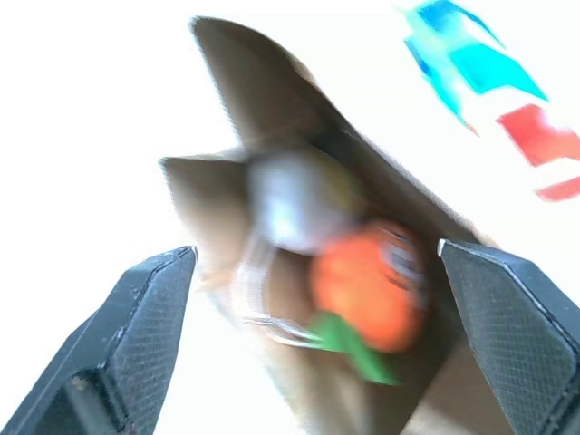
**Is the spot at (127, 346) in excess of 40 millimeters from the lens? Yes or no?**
yes

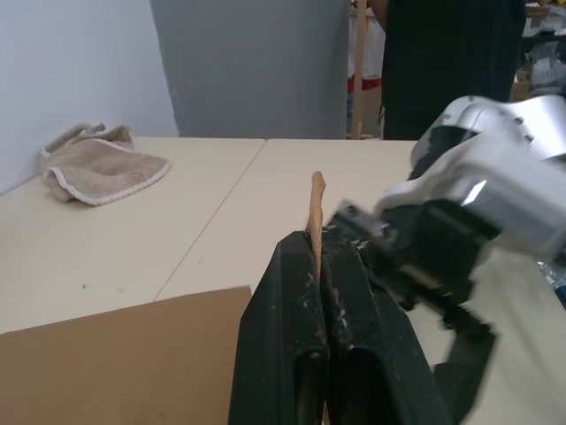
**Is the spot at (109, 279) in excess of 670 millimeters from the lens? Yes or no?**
no

